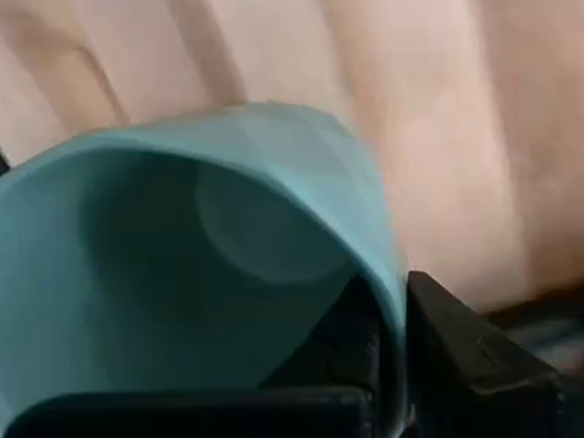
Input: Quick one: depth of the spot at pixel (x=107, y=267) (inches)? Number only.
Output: 4.9
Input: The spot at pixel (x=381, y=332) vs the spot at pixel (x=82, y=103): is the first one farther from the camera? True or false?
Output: false
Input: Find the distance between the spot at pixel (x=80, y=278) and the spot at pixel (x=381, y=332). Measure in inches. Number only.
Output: 3.0
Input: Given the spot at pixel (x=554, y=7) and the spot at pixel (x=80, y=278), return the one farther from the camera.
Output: spot at pixel (x=554, y=7)
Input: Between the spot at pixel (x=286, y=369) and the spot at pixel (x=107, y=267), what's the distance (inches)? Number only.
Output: 3.0
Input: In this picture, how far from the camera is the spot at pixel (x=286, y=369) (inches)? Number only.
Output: 2.5
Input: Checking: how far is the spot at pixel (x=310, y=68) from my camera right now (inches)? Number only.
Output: 6.6
